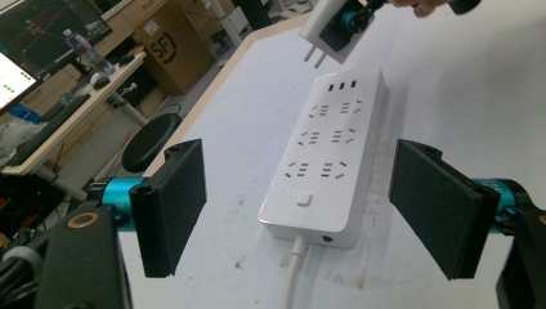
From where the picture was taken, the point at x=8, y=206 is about 198.9 centimeters away.
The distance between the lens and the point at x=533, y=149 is 21.6 centimeters.
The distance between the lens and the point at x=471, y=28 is 33.9 centimeters.
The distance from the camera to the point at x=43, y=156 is 114.4 centimeters.
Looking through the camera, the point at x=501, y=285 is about 7.0 centimeters away.
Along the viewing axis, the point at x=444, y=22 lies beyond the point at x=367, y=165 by 10.9 centimeters.
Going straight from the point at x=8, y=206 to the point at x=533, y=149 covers 277.4 centimeters.
